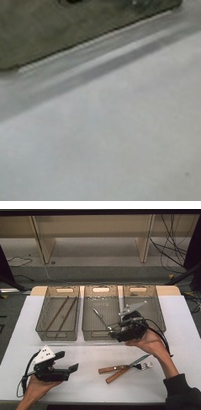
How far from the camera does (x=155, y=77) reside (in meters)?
0.239

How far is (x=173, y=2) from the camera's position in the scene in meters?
0.287

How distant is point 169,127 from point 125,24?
0.081 metres

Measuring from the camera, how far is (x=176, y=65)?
0.251m

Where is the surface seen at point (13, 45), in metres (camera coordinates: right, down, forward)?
(-0.041, -0.026, 0.212)

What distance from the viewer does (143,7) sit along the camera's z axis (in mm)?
266

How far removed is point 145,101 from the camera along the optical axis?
22.3 centimetres

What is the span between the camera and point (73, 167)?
0.602ft

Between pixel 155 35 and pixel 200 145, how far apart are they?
9.1 cm

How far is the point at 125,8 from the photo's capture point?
0.832 feet

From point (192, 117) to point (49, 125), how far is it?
0.238 feet

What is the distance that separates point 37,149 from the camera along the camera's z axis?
0.617 ft

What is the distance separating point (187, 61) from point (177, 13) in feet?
0.171

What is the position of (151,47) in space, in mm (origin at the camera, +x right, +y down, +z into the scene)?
(31, -31, 261)

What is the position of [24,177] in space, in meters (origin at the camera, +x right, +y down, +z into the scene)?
(-0.030, 0.031, 0.176)

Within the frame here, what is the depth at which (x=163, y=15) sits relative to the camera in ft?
0.950
